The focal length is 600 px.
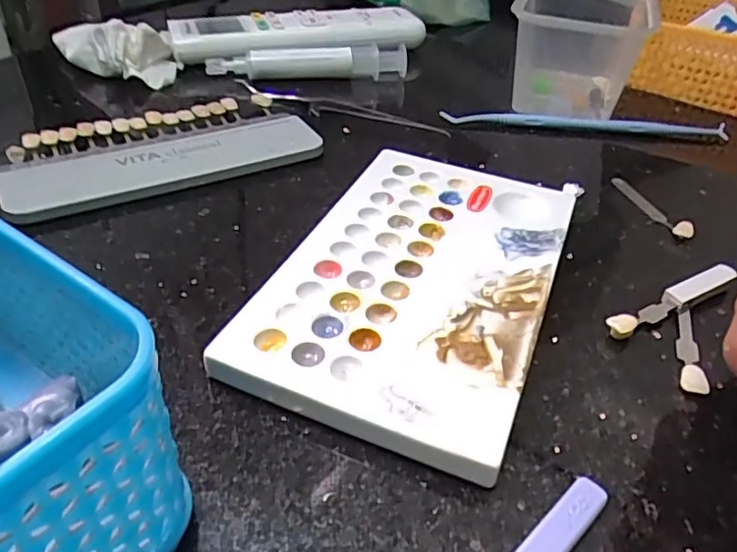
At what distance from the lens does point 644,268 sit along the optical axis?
248mm

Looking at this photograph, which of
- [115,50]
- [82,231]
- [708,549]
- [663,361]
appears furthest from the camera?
[115,50]

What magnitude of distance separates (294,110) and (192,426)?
213mm

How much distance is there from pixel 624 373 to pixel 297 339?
110mm

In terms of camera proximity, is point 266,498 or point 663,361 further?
point 663,361

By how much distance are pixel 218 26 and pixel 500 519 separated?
0.38 m

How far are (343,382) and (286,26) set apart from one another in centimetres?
32.6

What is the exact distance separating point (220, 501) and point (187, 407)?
35 millimetres

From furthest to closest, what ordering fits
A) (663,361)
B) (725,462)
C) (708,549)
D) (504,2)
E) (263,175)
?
1. (504,2)
2. (263,175)
3. (663,361)
4. (725,462)
5. (708,549)

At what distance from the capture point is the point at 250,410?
0.18m

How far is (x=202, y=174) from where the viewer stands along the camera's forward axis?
281 mm

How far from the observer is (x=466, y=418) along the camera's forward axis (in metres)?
0.17

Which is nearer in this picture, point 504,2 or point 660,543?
point 660,543

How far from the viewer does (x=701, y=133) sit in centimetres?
34.9

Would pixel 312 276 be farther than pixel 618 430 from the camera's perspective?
Yes

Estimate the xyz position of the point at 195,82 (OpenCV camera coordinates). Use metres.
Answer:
(-0.114, -0.127, 0.393)

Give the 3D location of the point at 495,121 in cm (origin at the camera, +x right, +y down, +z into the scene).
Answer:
(7.3, -8.9, 34.6)

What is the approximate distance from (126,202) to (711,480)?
0.24 m

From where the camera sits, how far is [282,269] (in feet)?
0.71

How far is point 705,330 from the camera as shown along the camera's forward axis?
0.729ft

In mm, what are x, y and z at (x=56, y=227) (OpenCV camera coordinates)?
(-130, -20, 250)

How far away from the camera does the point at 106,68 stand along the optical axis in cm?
37.1

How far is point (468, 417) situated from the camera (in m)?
0.17
